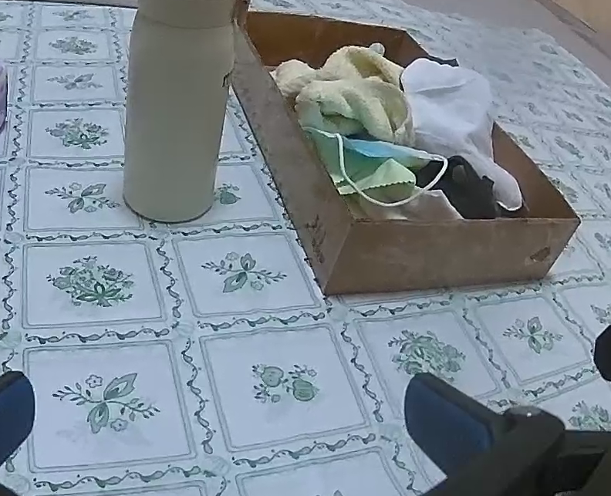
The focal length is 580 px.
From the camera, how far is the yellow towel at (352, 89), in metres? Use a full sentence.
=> Seen from the camera, the yellow towel at (352, 89) lies at a depth of 0.461 metres.
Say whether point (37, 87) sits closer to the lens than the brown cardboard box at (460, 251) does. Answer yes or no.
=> no
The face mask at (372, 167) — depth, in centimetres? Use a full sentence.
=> The face mask at (372, 167) lies at roughly 39.5 centimetres from the camera.
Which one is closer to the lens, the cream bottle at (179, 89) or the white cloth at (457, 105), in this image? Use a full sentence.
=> Comparing how far the cream bottle at (179, 89) and the white cloth at (457, 105) are from the camera, the nearer is the cream bottle.
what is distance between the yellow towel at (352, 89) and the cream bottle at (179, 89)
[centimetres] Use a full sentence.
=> The estimated distance from the cream bottle at (179, 89) to the yellow towel at (352, 89) is 17.5 centimetres.
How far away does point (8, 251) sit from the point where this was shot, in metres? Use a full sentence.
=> In this image, the depth of point (8, 251) is roughly 0.331 metres.
